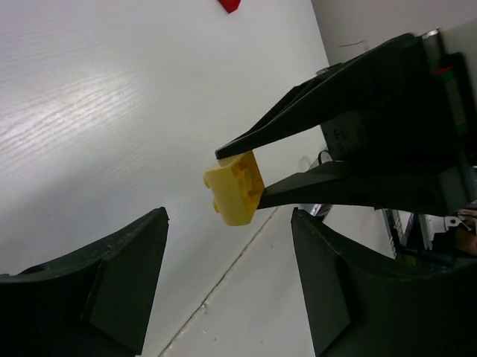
### how much further does the gripper need to advance to be level with the yellow lego
A: 0.025 meters
B: 0.012 meters
B

### I need to line up with the yellow lego. How far sideways?
right by 0.003 meters

